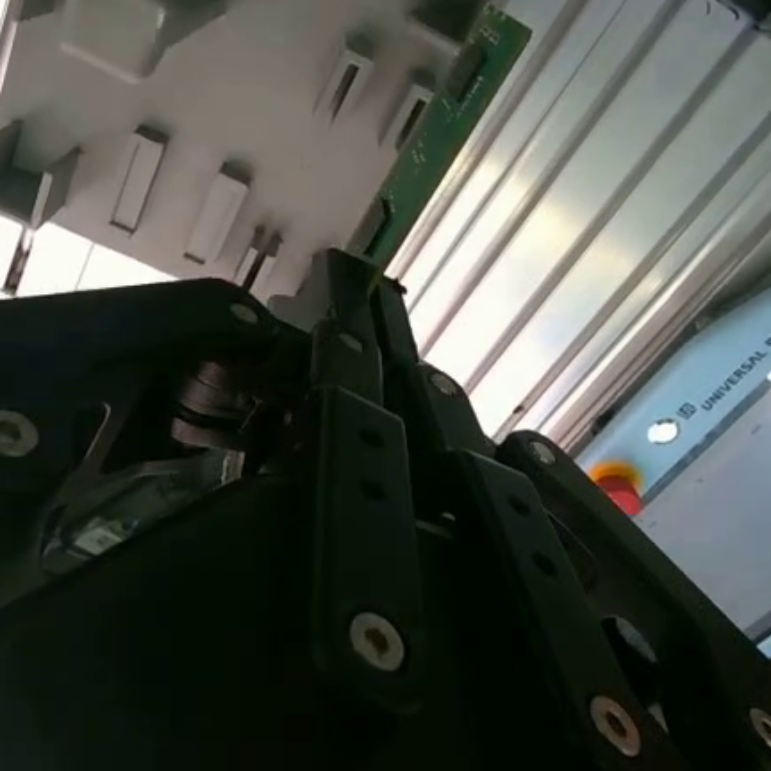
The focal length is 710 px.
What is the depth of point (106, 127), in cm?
36.5
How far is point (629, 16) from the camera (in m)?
0.331
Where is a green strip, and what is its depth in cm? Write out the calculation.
Location: (497, 40)
Opposite edges: (372, 257), (508, 18)
Span in pixels = √((508 - 372)² + (257 - 18)²) = 275 px
Physical span ≈ 6.0 cm
Depth = focal length · physical span / span in pixels = 710 · 6.0 / 275 = 15.5 cm
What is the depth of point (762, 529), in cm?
45.6
